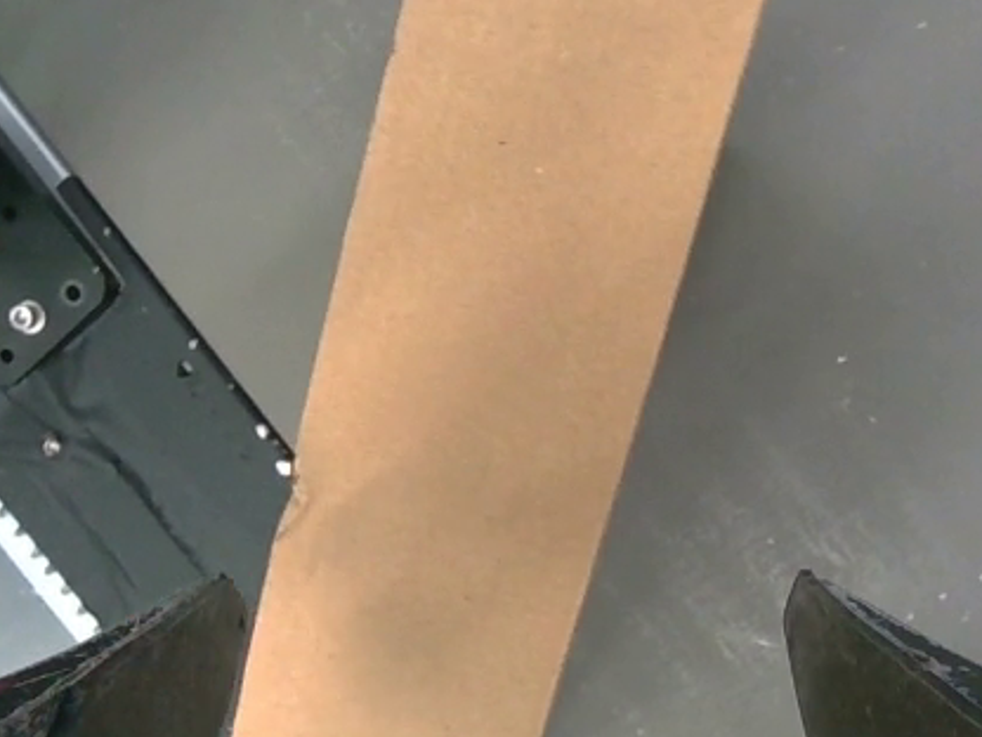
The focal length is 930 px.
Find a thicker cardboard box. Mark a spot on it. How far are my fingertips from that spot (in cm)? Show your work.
Where the fingertips would meet: at (512, 597), depth ~ 14.9 cm
Thicker cardboard box: at (574, 27), depth ~ 15.9 cm
Ahead = object depth - fingertip depth = 15.9 - 14.9 = 1.0 cm
Right of the fingertips ~ 1.0 cm
Down from the fingertips ~ -9.7 cm
Straight-line distance = sqrt(ahead**2 + right**2 + down**2) = sqrt(1.0**2 + 1.0**2 + (-9.7)**2) = 9.8 cm
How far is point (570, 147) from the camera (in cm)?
16.3
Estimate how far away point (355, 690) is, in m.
0.182
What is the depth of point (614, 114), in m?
0.162
